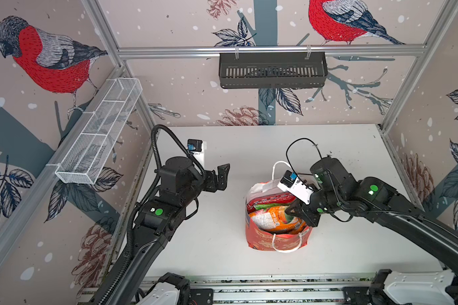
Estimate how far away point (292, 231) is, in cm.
73.7
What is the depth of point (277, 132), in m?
1.216
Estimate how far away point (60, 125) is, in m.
0.712
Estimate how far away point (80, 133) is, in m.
0.725
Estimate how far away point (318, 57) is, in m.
0.946
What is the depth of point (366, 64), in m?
1.030
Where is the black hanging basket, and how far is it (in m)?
(262, 70), 1.077 m
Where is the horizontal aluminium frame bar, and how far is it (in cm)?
(275, 55), 93.2 cm
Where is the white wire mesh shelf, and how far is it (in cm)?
(97, 140), 77.3 cm
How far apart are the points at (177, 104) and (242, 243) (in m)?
0.717
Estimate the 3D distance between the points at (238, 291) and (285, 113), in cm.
80.5
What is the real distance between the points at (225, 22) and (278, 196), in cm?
65.4
